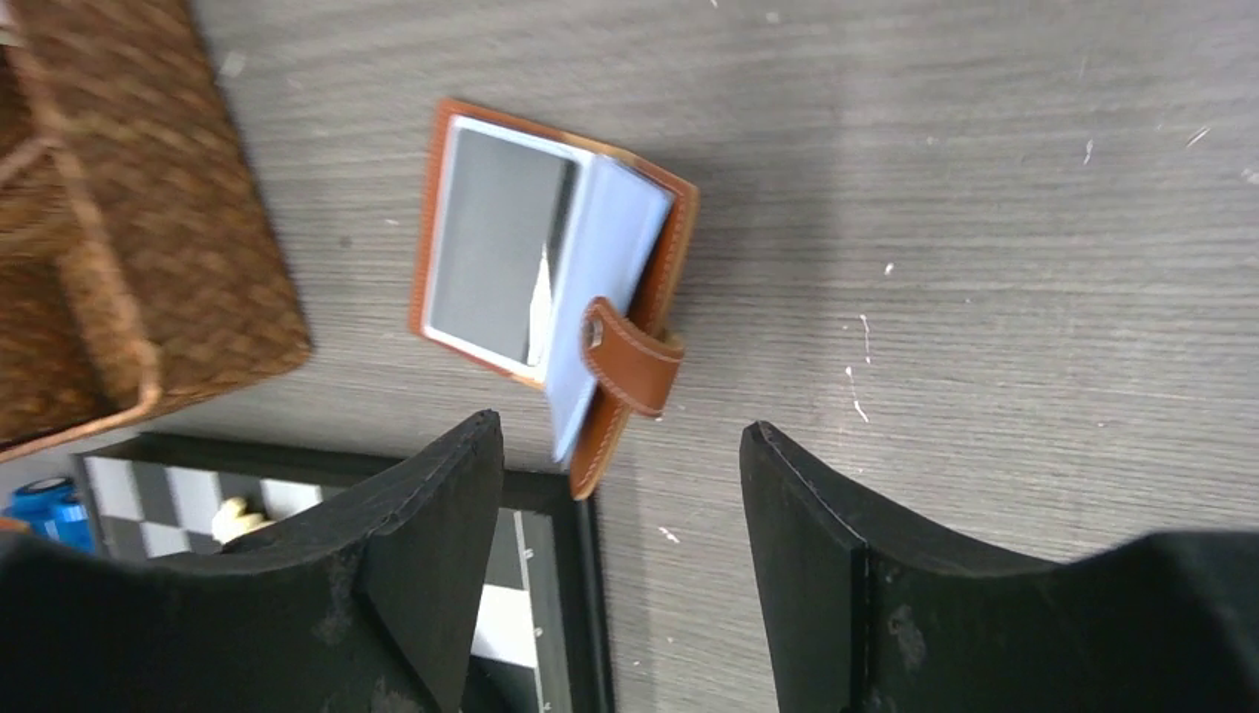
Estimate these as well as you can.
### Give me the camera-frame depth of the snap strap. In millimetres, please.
176

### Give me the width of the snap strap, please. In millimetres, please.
22

